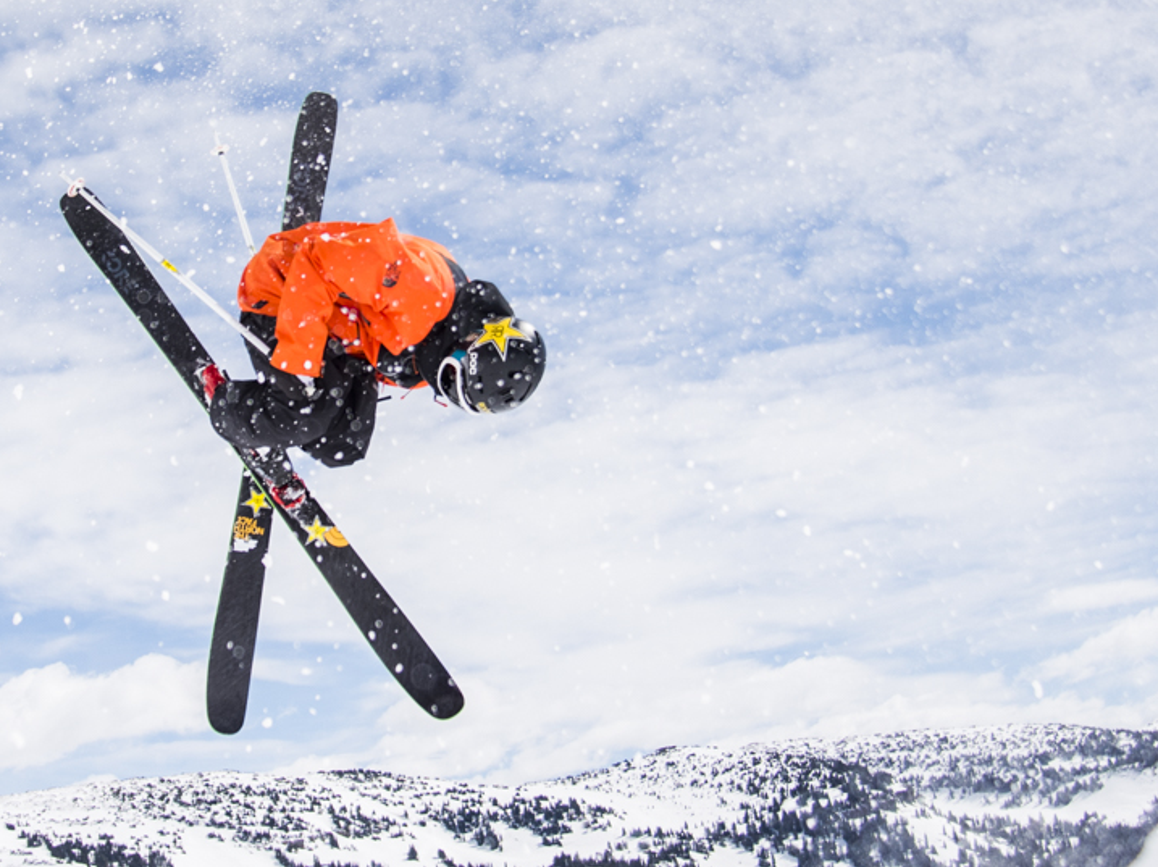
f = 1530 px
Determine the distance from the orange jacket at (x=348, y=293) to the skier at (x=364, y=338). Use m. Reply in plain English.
The distance separating the orange jacket at (x=348, y=293) and the skier at (x=364, y=338) is roughly 0.14 m.
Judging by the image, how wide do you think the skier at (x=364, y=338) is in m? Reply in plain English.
The skier at (x=364, y=338) has a width of 0.56 m.
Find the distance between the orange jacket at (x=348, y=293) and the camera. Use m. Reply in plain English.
The distance between the camera and the orange jacket at (x=348, y=293) comes out to 3.70 m.
